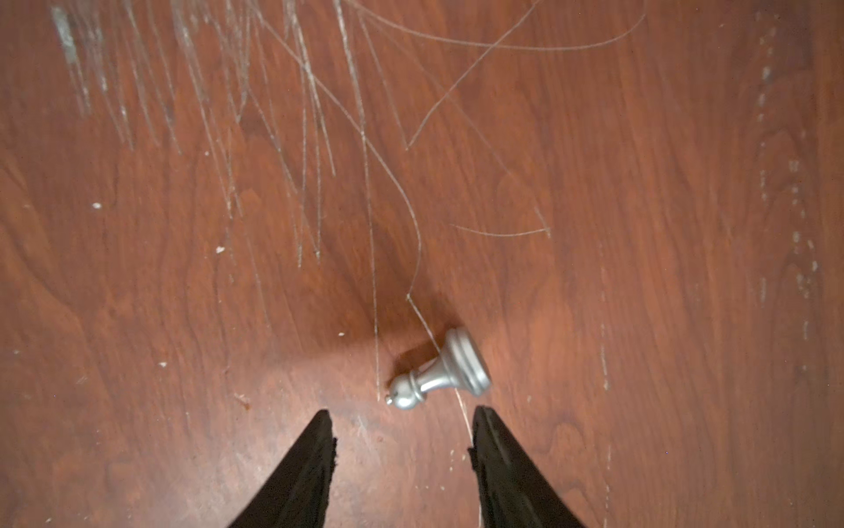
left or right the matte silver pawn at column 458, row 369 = right
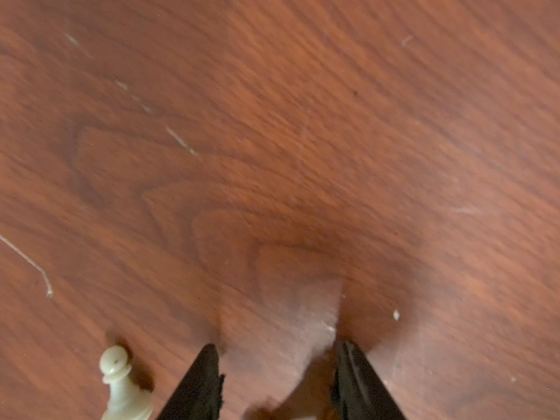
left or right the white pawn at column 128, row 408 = left
